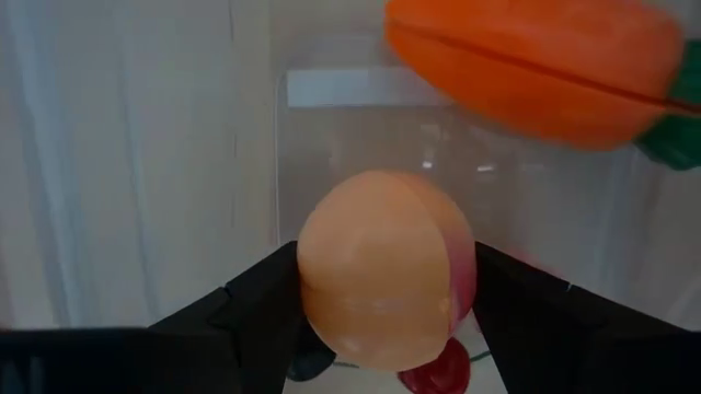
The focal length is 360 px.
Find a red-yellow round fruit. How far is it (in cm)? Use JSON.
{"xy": [383, 275], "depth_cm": 8.1}
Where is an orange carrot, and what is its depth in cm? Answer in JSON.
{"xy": [537, 66], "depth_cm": 8.2}
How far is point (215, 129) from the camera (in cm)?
12.7
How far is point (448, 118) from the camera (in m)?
0.121
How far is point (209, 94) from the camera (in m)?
0.124
